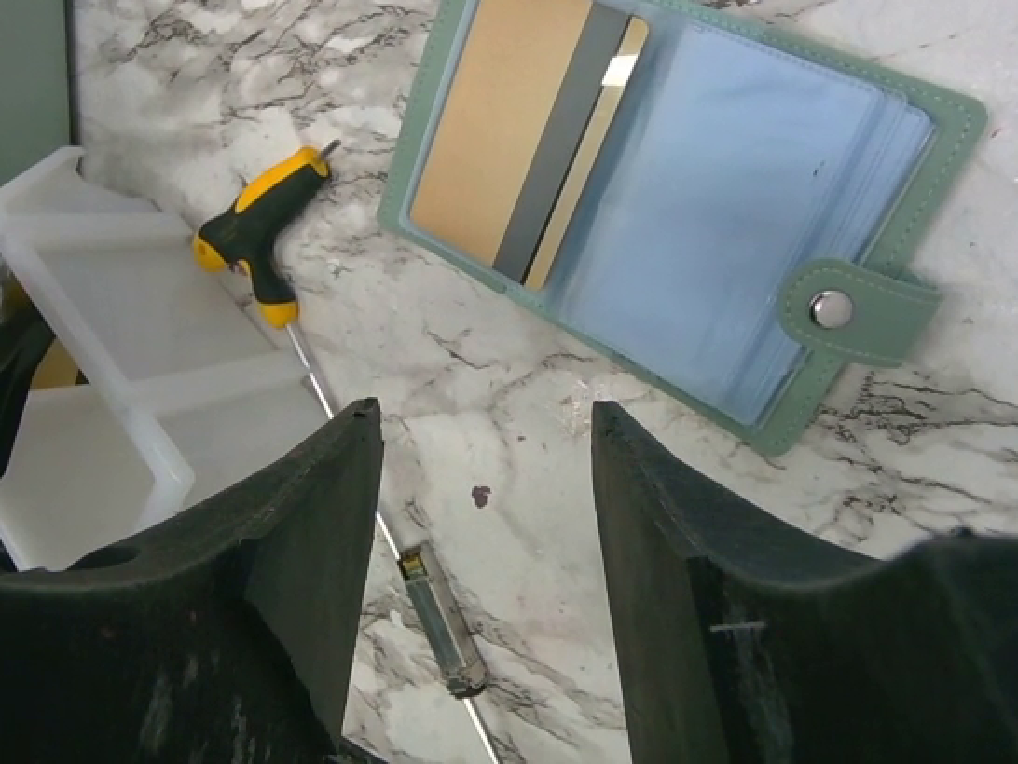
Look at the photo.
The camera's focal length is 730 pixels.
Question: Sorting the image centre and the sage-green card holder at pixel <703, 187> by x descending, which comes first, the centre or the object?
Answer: The object.

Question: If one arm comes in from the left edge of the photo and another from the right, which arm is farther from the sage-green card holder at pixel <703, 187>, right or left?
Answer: Left.

